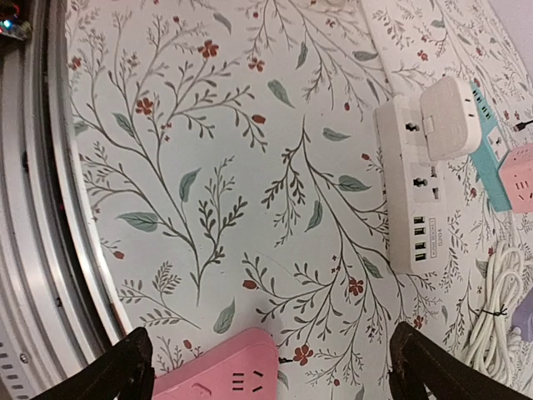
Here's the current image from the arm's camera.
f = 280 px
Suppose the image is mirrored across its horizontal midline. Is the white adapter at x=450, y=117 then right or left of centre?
right
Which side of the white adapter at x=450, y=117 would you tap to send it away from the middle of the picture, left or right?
left
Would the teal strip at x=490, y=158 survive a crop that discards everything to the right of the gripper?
no
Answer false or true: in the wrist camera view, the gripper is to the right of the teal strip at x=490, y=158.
false
